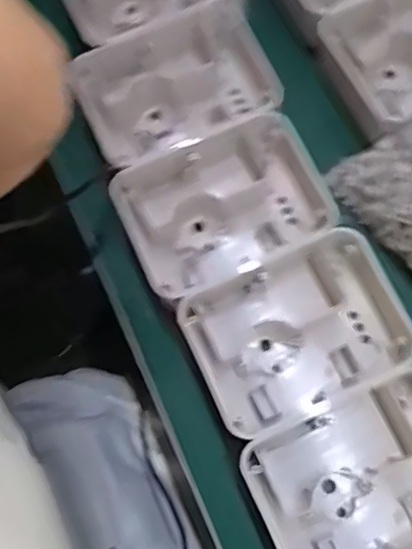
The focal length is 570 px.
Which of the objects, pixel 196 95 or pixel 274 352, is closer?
pixel 274 352

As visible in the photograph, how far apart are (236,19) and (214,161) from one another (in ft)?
0.356

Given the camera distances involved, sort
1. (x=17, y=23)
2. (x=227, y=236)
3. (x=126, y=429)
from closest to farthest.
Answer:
(x=17, y=23) < (x=227, y=236) < (x=126, y=429)

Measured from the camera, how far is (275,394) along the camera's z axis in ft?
1.215

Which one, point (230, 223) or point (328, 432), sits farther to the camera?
point (230, 223)

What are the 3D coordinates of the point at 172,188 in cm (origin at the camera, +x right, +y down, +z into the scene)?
(-2.4, -6.2, 41.7)

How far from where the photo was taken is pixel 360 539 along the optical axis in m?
0.337

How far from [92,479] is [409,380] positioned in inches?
9.20

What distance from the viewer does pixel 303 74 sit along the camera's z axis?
18.54 inches

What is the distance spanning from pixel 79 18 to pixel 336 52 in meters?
0.210

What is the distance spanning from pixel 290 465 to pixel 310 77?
30.8 cm

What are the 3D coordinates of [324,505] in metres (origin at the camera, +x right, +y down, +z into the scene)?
(0.074, 0.144, 0.346)

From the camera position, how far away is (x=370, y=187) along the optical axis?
38.5 cm

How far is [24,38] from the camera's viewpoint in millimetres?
219

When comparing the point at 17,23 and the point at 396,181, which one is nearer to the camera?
the point at 17,23

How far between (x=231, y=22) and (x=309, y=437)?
0.982 feet

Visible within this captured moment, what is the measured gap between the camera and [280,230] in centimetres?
40.7

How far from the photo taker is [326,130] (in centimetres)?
50.5

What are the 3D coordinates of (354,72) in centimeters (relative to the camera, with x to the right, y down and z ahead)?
(11.0, -14.9, 42.3)

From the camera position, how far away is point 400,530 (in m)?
0.336

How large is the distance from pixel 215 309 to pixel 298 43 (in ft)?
0.725

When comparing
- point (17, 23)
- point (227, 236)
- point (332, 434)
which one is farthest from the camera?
point (227, 236)

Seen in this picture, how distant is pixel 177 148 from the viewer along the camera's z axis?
1.273ft
